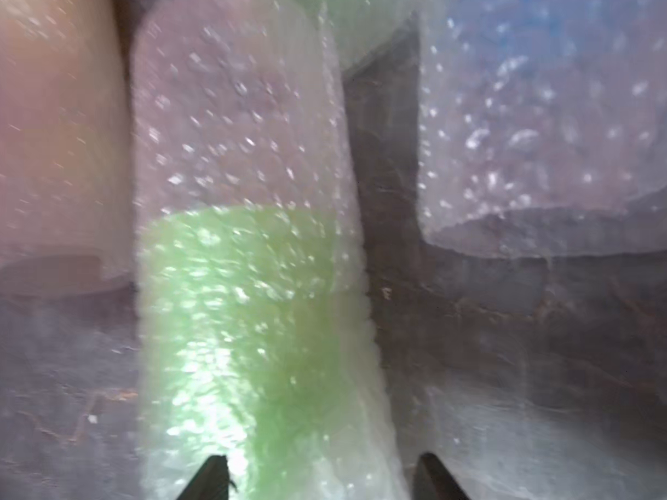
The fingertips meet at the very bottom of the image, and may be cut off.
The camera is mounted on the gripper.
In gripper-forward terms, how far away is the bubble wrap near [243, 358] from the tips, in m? 0.040
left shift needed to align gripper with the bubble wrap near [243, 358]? Yes
